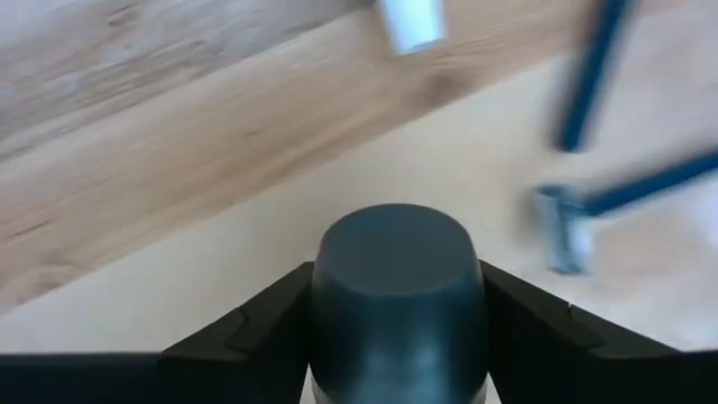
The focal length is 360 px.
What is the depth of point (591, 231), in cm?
17.6
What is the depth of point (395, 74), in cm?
13.4
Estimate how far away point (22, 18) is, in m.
0.106
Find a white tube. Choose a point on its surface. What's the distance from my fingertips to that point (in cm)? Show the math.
Where the fingertips would meet: pixel (395, 269), depth ≈ 11.0 cm
White tube: pixel (415, 24), depth ≈ 10.9 cm
Ahead = object depth − fingertip depth = 10.9 − 11.0 = -0.1 cm
Right of the fingertips ≈ 0.6 cm
Down from the fingertips ≈ -7.4 cm
Straight-line distance = √(ahead² + right² + down²) = √((-0.1)² + 0.6² + (-7.4)²) = 7.4 cm
